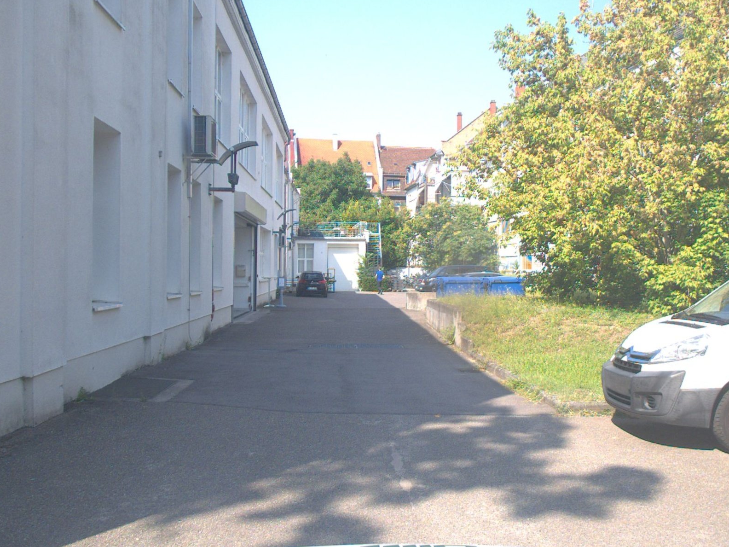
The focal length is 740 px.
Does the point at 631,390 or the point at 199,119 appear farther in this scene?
the point at 199,119

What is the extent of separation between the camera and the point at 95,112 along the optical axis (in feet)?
29.9

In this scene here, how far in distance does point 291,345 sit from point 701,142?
9.58m

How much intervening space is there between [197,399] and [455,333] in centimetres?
882

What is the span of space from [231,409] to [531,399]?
3.78m

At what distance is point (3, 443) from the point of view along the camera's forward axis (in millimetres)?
6622

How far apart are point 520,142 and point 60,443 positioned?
12202 mm

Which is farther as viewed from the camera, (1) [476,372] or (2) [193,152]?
(2) [193,152]

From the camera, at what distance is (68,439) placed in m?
6.84

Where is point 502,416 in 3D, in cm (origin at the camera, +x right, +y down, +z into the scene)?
(155, 154, 834)

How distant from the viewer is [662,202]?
1535 cm

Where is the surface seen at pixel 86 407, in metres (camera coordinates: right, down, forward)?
(-3.10, 1.42, 8.35)

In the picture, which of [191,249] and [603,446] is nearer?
[603,446]

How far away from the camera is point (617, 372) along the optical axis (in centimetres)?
764

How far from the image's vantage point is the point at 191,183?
14905 mm

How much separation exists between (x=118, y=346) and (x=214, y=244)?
33.0 feet

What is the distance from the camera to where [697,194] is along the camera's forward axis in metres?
16.6

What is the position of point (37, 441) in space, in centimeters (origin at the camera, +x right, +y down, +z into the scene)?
(-296, 144, 679)

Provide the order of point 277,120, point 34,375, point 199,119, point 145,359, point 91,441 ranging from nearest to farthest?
point 91,441 < point 34,375 < point 145,359 < point 199,119 < point 277,120

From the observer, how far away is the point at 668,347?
22.8 ft

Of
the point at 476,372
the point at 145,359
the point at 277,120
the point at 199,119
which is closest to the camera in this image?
the point at 145,359

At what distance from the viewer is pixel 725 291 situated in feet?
26.0

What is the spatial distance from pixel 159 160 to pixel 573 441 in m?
7.90
